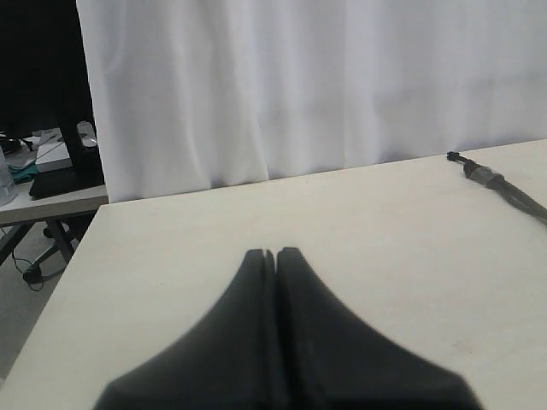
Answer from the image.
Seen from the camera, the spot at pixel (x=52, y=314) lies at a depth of 44.8 centimetres.
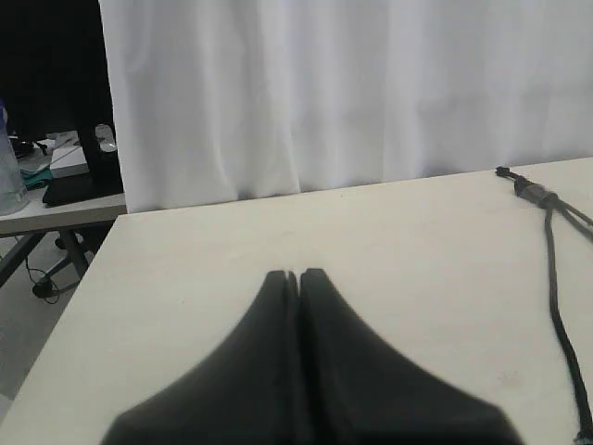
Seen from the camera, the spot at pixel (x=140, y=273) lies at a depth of 53.7 centimetres.
